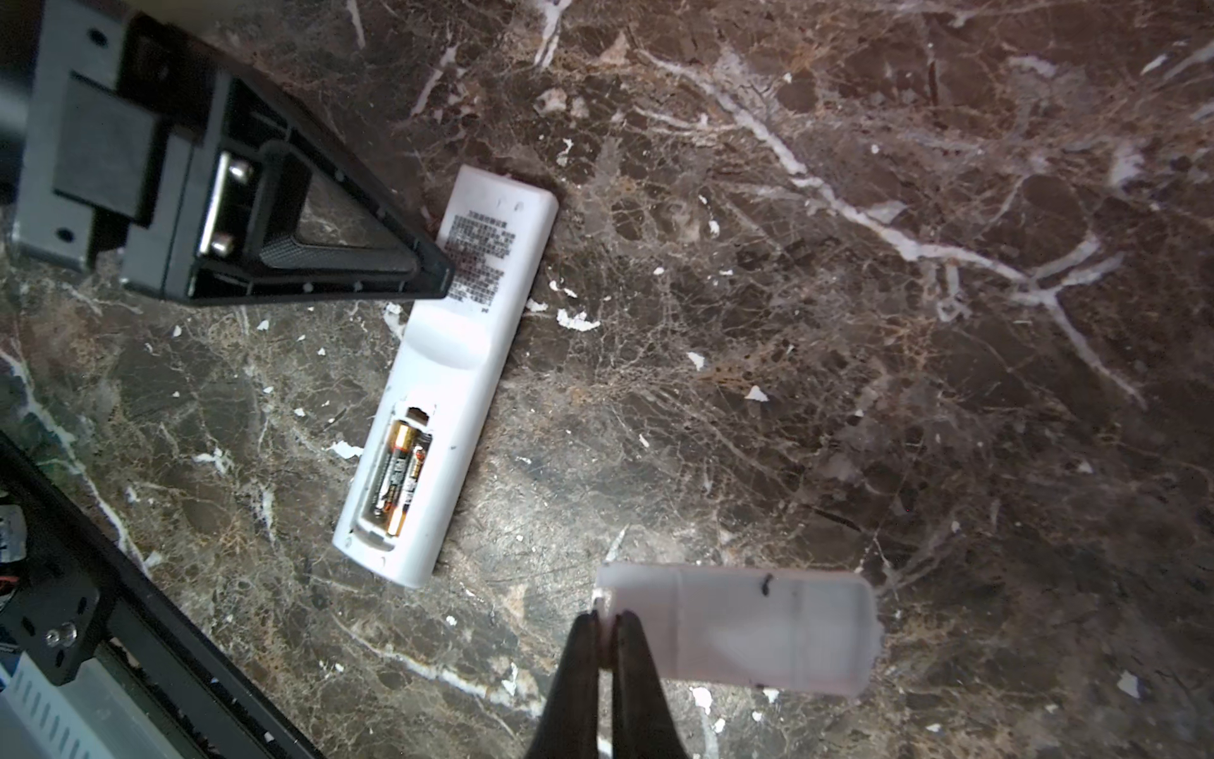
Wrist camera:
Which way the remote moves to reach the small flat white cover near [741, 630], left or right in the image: right.
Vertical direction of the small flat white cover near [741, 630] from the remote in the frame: down
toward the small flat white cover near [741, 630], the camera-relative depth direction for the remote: closer
